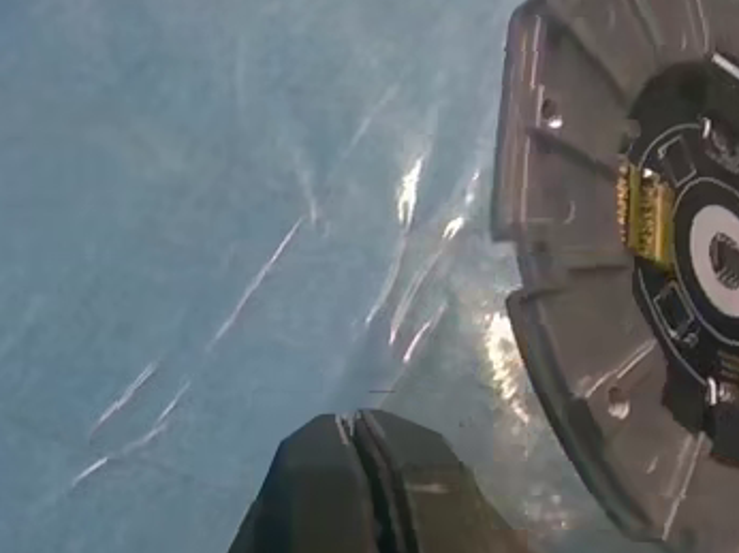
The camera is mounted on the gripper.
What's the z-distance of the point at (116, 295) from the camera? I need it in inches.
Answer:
7.3 inches
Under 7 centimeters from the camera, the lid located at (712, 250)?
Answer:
no
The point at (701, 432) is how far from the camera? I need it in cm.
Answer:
10.9 centimeters
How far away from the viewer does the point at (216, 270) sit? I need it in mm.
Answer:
195 millimeters
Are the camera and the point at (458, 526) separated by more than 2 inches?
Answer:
yes
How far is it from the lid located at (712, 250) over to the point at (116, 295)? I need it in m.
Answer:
0.121 meters
